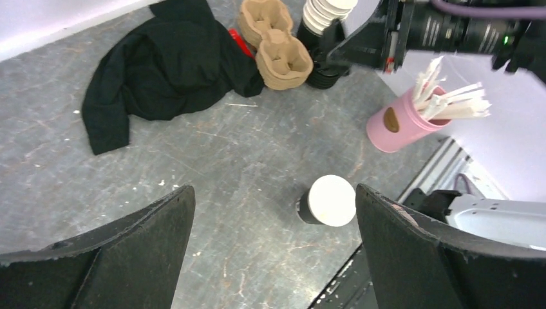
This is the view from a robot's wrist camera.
What's the z-distance of the spot at x=461, y=179 from the camera (cm)? Write numbers in words.
seventy-two centimetres
Work out how far the spot at x=170, y=53 is from the camera's viewpoint. Report lengths in cm. Write numbers in words.
fifty-one centimetres
Can you tell how far the spot at x=247, y=83 is from the camera (cm)? Write numbers in words.
fifty-nine centimetres
how far away is the spot at x=149, y=268 from the spot at x=461, y=179
Report lengths in cm. Write numbers in words.
eighty-two centimetres
Could you estimate how much farther the spot at x=316, y=253 is from the camera than the spot at x=476, y=37 (cm)? Write numbers in words.
twenty-six centimetres
